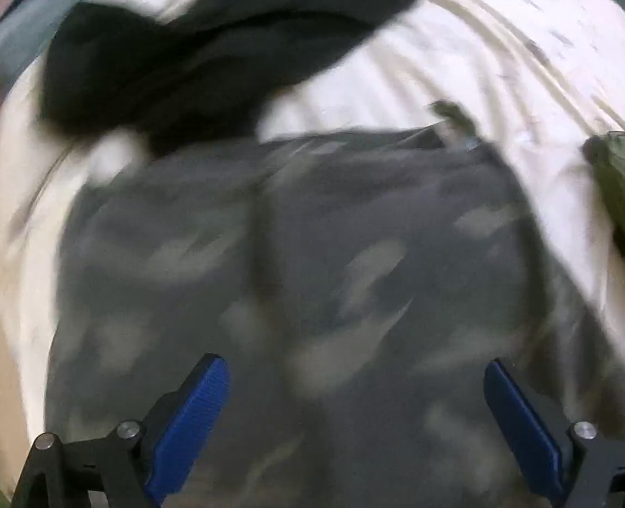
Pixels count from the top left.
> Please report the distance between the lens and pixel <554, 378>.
I'd say 7.3 inches.
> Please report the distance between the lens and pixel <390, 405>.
I'd say 7.8 inches.
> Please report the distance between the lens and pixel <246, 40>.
I'd say 11.2 inches.
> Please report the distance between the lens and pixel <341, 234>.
I'd say 9.9 inches.
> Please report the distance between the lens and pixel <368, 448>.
I'd say 7.2 inches.
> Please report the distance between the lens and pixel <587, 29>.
I'd say 16.6 inches.
